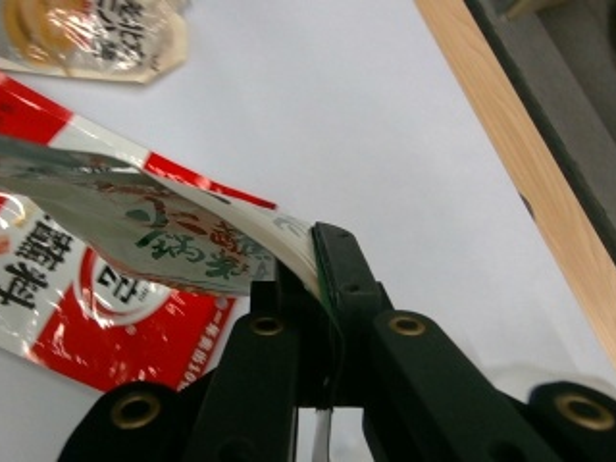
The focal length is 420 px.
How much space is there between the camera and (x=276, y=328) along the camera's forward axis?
0.070 meters

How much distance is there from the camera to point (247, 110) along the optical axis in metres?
0.331

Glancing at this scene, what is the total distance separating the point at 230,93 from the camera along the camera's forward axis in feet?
1.081

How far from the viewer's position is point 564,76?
1413mm

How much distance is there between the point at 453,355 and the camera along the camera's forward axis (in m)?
0.064

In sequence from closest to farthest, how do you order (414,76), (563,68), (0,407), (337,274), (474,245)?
(337,274) → (0,407) → (474,245) → (414,76) → (563,68)

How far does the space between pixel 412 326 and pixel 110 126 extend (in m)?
0.287

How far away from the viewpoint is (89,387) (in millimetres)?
246

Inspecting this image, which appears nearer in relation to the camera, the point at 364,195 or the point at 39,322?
the point at 39,322

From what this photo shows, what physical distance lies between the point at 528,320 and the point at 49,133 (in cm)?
39.9

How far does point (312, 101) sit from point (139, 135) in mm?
144

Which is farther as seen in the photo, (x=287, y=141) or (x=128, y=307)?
(x=287, y=141)

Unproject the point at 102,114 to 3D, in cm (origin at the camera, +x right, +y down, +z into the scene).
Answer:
(-14.9, -8.5, 29.2)

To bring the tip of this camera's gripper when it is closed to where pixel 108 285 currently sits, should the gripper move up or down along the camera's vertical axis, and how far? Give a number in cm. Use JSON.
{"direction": "down", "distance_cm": 2.9}

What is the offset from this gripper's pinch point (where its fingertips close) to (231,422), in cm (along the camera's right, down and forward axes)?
(-0.9, 1.7, -6.3)

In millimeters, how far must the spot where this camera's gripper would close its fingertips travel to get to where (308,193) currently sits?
220

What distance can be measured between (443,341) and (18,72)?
1.099 feet

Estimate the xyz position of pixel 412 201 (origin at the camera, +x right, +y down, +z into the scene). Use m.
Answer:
(0.087, -0.025, 0.360)

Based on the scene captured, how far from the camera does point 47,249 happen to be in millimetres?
253

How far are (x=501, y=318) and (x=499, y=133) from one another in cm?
19.1

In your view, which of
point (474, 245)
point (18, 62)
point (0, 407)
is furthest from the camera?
point (474, 245)

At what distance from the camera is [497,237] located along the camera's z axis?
1.244 feet

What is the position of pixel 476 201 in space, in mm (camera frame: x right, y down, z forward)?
(148, -26, 382)

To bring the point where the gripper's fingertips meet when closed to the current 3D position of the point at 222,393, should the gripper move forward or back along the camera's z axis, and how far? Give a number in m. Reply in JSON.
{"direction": "back", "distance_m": 0.058}

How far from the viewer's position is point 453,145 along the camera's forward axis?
38.9 cm

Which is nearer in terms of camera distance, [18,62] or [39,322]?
[39,322]

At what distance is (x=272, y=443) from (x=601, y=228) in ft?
4.951
